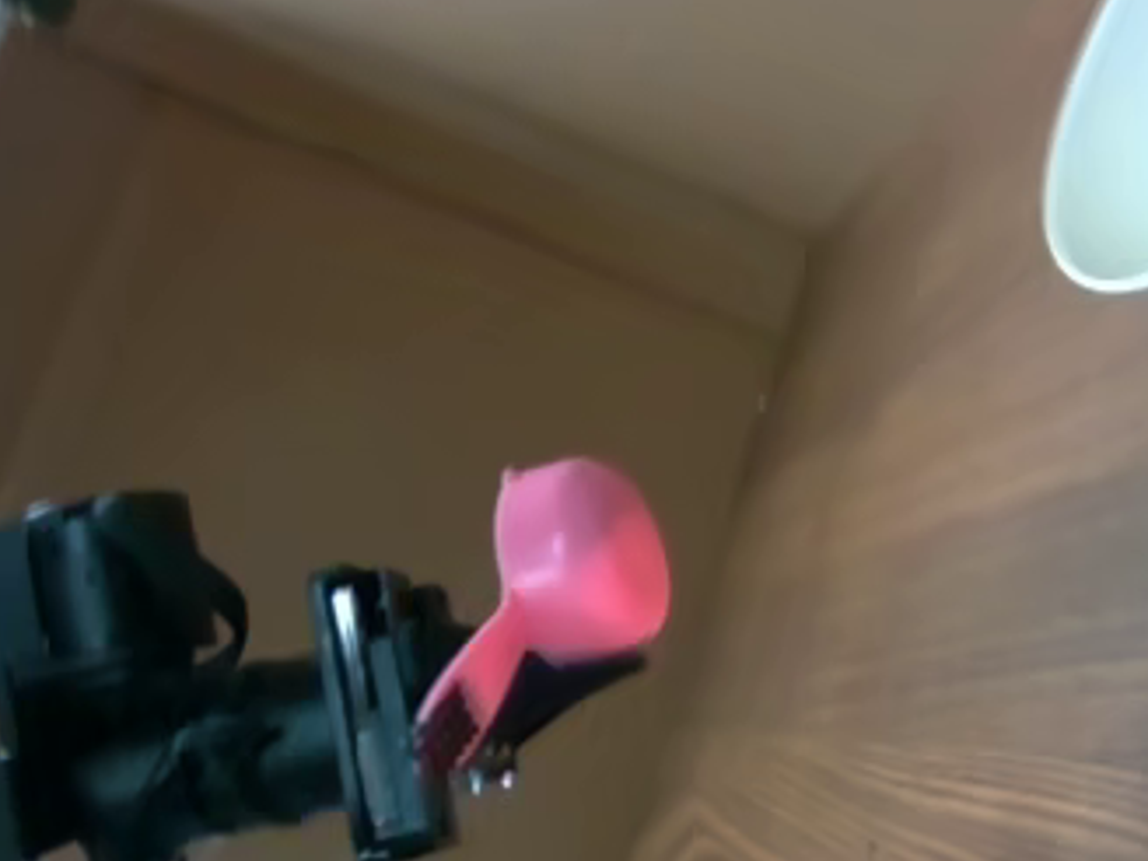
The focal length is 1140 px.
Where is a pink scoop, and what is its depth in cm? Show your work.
Pixel: (579, 614)
Edges: (502, 588), (650, 641)
Span in the image = √((650 − 502)² + (641 − 588)²) = 157 px
Actual span ≈ 5.1 cm
Distance = focal length × actual span / span in the image = 1140 × 5.1 / 157 = 37.0 cm
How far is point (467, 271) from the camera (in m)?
1.018
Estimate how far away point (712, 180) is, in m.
1.052
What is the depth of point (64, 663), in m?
0.387
